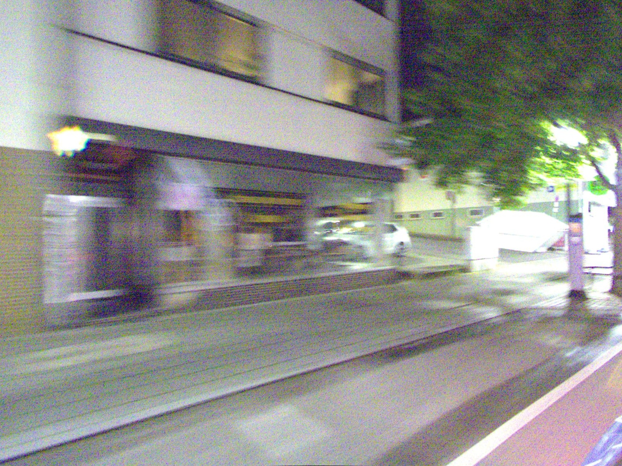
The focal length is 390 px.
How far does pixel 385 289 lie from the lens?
30.6 ft

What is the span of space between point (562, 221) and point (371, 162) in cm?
1515

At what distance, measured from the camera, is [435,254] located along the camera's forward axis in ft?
54.3

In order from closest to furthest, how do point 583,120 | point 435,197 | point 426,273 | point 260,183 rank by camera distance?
point 583,120 < point 260,183 < point 426,273 < point 435,197

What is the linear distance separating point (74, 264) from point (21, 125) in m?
3.25

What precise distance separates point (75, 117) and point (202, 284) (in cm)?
324

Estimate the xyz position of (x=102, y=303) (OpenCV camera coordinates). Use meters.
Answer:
(-4.21, 1.36, 7.90)

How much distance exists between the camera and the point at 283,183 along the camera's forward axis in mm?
8299

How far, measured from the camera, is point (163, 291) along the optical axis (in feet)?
21.7

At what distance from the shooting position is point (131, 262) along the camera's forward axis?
26.9 feet

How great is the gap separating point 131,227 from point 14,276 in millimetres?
2936

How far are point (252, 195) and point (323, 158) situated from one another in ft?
6.41

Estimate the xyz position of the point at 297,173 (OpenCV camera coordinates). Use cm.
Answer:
(-30, -128, 863)

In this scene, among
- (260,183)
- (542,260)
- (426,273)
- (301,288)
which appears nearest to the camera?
(260,183)

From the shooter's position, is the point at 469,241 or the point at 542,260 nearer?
the point at 469,241

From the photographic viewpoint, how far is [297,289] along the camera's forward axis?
8.44 meters

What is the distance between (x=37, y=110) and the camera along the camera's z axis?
5589mm

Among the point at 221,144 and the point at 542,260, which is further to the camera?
the point at 542,260

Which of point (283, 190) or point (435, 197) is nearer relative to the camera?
point (283, 190)

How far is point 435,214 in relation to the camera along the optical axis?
28595mm

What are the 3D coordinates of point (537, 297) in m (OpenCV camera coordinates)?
(5.01, 1.37, 8.47)

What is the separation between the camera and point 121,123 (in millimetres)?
6257

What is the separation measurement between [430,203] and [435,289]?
2066cm
